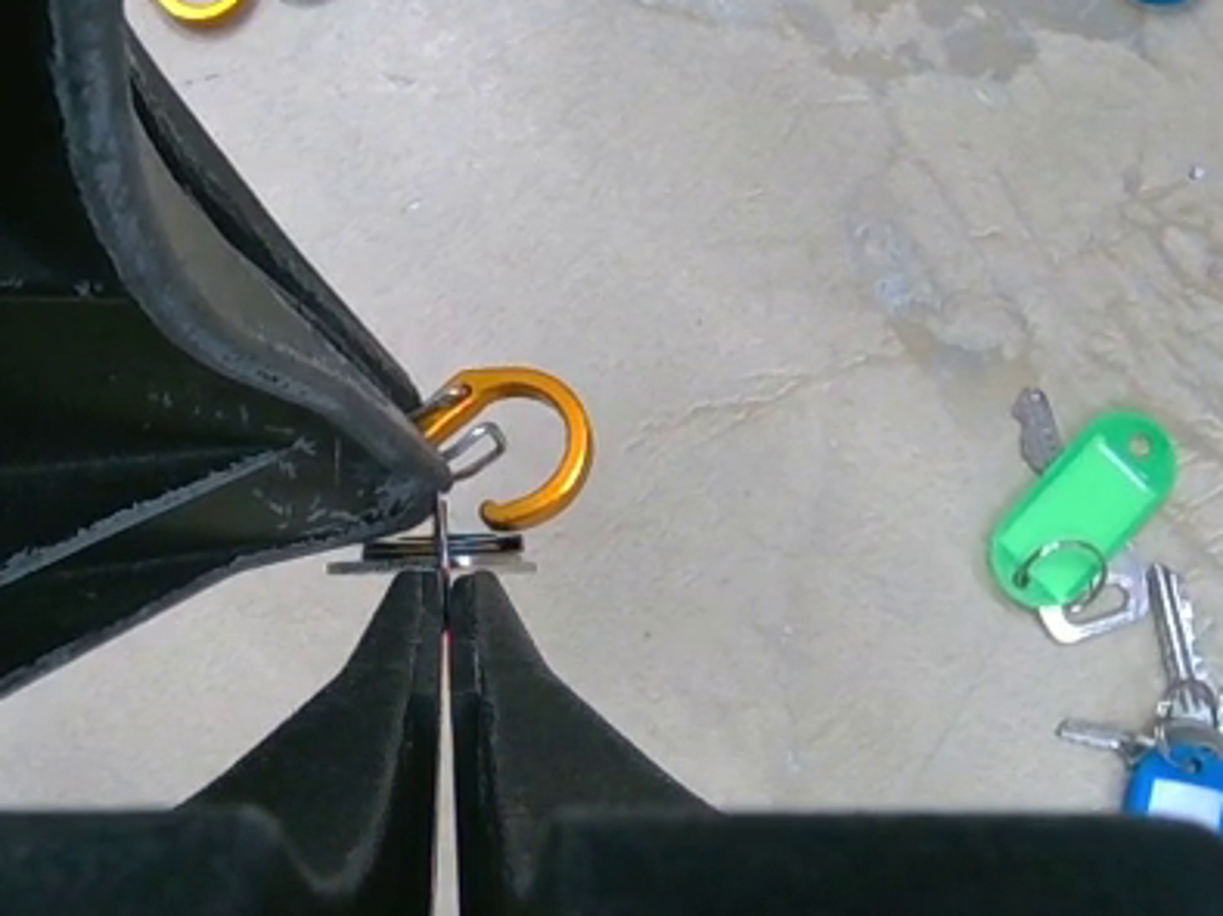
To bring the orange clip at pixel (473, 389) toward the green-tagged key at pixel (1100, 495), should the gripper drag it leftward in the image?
no
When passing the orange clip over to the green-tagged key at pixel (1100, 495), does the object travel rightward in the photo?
yes
